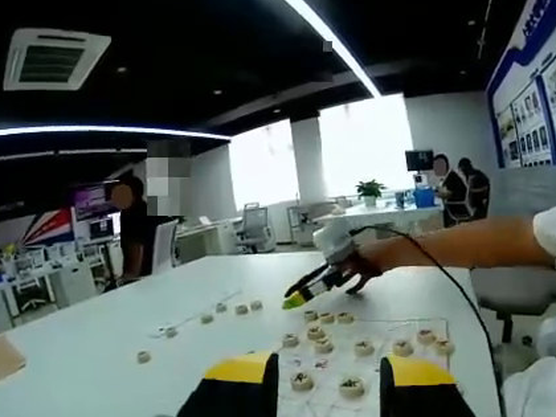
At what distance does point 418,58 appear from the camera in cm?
331.3

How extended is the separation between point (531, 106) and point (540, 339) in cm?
289.0

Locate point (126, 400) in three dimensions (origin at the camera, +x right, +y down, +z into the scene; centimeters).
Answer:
(-22.5, 25.5, 28.0)

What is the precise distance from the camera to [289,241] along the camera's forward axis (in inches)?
198.27

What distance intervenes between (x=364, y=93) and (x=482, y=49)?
89.54 inches

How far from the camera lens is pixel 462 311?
1.204ft

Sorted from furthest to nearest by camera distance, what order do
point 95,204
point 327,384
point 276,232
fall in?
point 276,232
point 95,204
point 327,384

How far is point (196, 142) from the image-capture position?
21.043ft

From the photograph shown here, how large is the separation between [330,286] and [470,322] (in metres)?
0.268

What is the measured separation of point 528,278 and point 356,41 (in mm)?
3310

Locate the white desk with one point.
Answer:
[76, 391]

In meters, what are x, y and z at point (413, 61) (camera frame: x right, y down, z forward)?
(1.884, -2.215, 3.354)

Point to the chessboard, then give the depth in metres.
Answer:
(362, 416), 0.214 metres

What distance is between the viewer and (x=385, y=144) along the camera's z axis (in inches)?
176.59

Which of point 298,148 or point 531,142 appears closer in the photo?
point 531,142

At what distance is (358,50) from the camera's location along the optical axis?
326.0cm

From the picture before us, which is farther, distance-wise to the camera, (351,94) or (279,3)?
(351,94)

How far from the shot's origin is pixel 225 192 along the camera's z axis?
620.8cm

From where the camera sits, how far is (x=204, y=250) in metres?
4.253
